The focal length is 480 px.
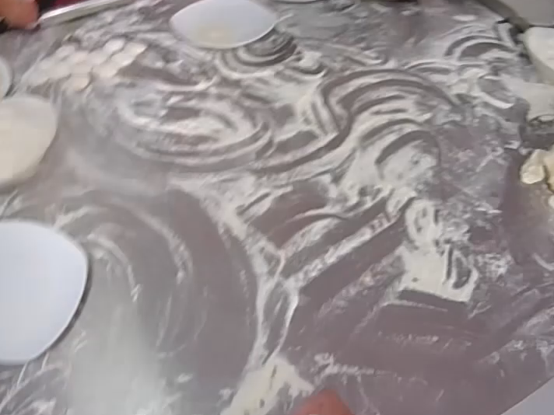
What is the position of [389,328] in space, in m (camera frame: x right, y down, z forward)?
(0.124, 0.131, 0.502)

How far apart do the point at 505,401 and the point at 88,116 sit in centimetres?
68.2

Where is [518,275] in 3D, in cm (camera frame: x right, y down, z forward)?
(30.5, 8.6, 54.2)

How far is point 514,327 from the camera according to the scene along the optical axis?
19.69 inches

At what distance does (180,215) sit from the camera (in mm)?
578

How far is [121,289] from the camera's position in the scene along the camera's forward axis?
20.26 inches

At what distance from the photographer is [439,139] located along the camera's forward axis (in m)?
0.68

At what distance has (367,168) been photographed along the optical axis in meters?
0.64

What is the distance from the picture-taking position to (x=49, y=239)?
0.54 meters

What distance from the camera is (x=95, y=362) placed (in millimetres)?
460

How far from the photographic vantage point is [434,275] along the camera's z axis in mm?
543

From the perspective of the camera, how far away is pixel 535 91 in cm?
76.8

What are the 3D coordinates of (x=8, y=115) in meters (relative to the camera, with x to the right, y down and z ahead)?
(-0.373, -0.127, 0.584)
